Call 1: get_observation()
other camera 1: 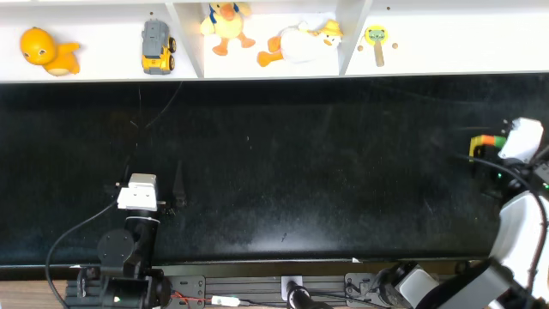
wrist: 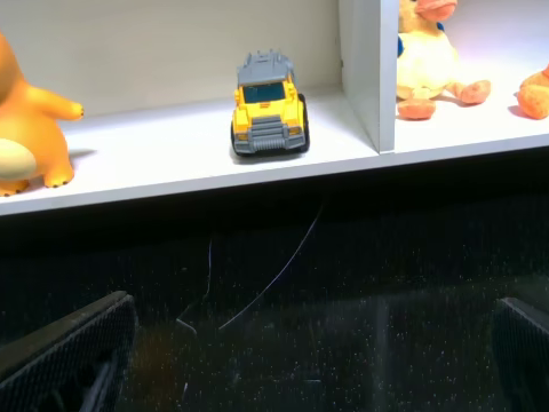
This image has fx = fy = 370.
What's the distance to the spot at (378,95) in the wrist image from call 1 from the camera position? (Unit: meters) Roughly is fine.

About 0.27 m.

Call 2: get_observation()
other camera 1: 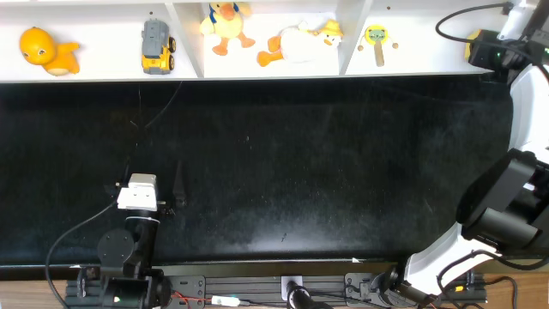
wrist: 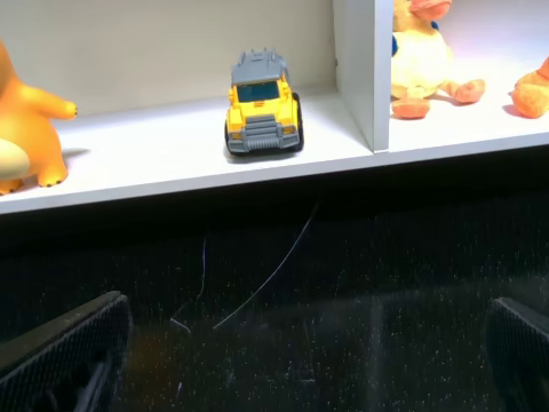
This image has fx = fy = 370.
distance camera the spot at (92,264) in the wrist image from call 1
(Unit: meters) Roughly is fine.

0.38 m or so.

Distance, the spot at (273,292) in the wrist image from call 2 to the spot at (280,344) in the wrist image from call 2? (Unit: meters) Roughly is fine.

It's about 0.05 m.

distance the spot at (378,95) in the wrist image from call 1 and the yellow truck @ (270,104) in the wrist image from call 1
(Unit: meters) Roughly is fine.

Looks like 0.08 m.

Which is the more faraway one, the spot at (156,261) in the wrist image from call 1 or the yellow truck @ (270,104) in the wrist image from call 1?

That's the spot at (156,261) in the wrist image from call 1.

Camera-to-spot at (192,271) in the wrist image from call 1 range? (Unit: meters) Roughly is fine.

About 0.35 m from the camera.

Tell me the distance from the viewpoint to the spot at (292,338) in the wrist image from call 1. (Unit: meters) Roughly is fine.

That's 0.28 m.

